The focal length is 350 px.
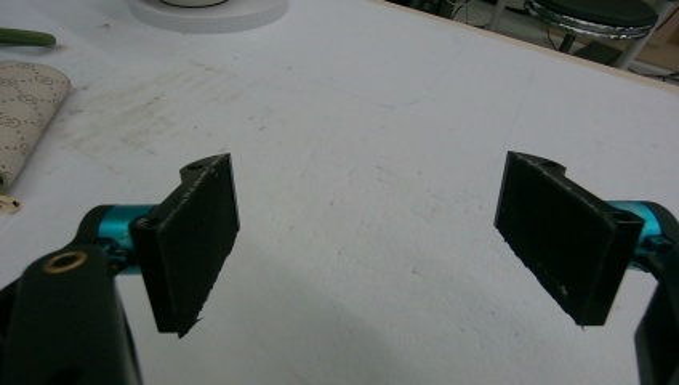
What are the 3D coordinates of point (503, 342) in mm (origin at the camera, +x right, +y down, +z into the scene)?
(71, 65, 150)

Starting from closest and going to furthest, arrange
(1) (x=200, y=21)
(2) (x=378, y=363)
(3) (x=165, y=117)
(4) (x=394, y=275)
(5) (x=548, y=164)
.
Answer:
(5) (x=548, y=164) < (2) (x=378, y=363) < (4) (x=394, y=275) < (3) (x=165, y=117) < (1) (x=200, y=21)

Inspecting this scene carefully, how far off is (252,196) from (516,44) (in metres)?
0.345

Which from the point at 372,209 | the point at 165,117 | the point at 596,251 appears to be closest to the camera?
the point at 596,251

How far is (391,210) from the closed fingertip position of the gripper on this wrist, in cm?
8.7

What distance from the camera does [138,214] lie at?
82 mm

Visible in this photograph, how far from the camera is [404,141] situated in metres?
0.241

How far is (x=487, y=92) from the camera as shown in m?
0.300

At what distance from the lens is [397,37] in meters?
0.362

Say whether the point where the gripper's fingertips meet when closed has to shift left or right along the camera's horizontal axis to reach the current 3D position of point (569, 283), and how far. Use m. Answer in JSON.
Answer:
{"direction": "right", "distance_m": 0.045}

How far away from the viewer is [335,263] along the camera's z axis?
0.171 meters

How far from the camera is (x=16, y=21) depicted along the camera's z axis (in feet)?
1.048

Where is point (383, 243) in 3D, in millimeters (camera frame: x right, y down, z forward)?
(23, 27, 182)

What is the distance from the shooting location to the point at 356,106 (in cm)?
26.6

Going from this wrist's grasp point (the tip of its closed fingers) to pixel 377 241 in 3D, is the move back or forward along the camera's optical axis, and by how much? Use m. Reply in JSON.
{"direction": "forward", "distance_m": 0.069}

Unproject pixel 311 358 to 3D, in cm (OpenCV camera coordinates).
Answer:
(-1.1, 6.7, 14.0)

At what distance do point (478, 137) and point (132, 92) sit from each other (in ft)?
0.842

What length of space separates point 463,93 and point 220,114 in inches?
7.77

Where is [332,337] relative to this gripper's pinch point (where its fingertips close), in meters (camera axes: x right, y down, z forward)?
(-0.012, 0.055, 0.034)

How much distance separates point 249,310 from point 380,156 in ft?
0.416

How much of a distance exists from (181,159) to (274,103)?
83mm

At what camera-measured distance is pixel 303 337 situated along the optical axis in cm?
14.5

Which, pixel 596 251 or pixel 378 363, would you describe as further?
pixel 378 363

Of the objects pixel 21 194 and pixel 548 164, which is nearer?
pixel 548 164

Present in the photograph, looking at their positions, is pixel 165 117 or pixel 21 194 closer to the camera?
pixel 21 194

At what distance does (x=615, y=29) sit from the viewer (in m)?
0.912

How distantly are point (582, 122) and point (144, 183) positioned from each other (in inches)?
12.63
